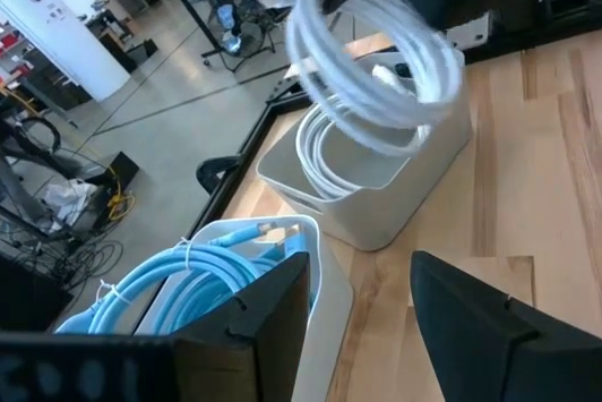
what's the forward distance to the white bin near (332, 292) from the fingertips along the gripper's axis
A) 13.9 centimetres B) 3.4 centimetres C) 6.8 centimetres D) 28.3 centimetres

A)

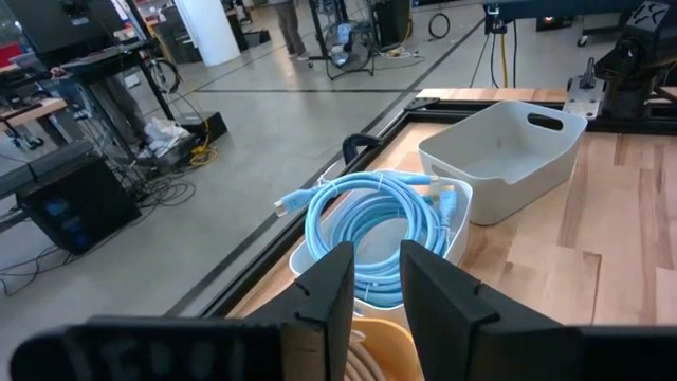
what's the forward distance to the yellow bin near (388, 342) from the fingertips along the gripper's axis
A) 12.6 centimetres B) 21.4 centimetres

A)

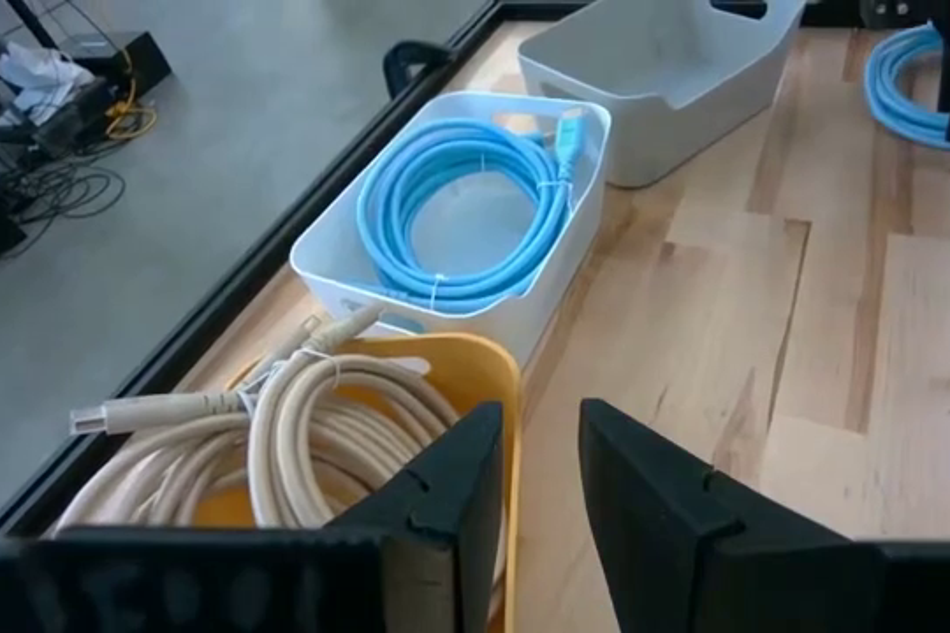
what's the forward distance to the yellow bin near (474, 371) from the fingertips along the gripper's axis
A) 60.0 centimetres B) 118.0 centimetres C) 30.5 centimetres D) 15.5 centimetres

D)

